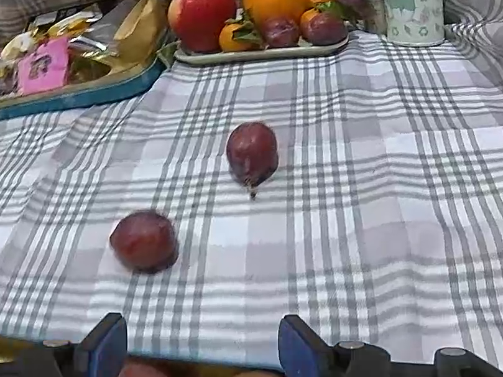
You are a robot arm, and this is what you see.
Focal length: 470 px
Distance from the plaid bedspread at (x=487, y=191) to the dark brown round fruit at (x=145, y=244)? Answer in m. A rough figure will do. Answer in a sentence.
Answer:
A straight line from the dark brown round fruit at (x=145, y=244) to the plaid bedspread at (x=487, y=191) would be 0.23 meters long.
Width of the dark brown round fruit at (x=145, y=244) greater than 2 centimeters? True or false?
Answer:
True
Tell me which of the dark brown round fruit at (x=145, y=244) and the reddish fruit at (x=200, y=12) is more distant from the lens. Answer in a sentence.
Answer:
Of the two, the dark brown round fruit at (x=145, y=244) and the reddish fruit at (x=200, y=12), the farther is the reddish fruit.
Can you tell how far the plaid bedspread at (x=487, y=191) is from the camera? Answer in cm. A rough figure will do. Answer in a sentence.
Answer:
In camera coordinates, the plaid bedspread at (x=487, y=191) has a depth of 27 centimeters.
